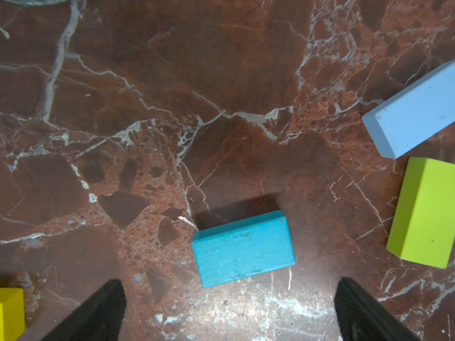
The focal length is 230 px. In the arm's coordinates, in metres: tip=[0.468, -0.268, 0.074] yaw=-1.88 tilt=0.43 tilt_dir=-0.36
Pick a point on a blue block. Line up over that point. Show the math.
Blue block: pixel (445, 95)
Spot straight below the gripper: (228, 245)
Gap right in the image ≈ 0.128 m
Gap up in the image ≈ 0.085 m
Image right, in the arm's axes = (cos(yaw), sin(yaw)) = (cos(-1.88), sin(-1.88)) = (-0.304, -0.953)
Image up, in the arm's axes = (-sin(yaw), cos(yaw)) = (0.953, -0.304)
Move = gap right × image right + gap up × image up = 0.128 × (-0.304, -0.953) + 0.085 × (0.953, -0.304) = (0.042, -0.148) m
Goal = tip + move = (0.468, -0.268) + (0.042, -0.148) = (0.510, -0.416) m
Distance to move = √(0.042² + (-0.148)²) = 0.154 m
Already lined up (within 0.02 m)? 0.154 ≥ 0.02, so no
